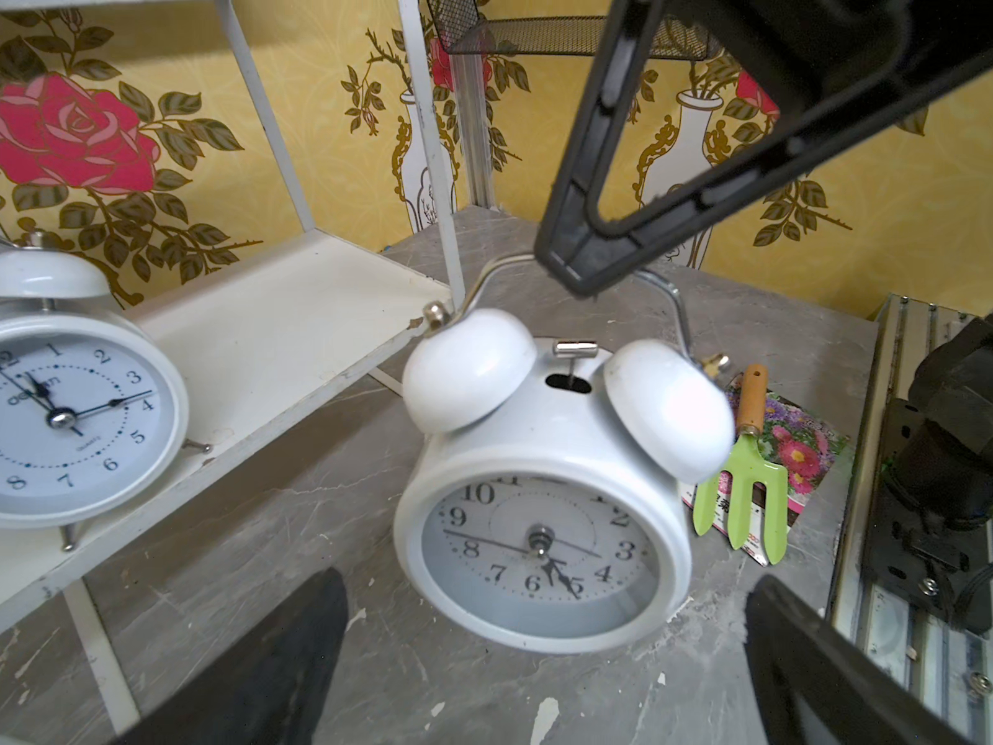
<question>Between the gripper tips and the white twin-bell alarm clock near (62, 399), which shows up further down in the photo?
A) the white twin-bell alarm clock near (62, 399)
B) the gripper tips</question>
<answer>B)</answer>
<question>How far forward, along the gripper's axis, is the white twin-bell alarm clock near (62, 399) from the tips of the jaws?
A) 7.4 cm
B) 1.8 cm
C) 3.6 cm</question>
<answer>A)</answer>
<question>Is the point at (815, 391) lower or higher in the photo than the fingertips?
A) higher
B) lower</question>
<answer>A)</answer>
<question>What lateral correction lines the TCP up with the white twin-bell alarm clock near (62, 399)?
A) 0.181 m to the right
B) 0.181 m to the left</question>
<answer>B)</answer>
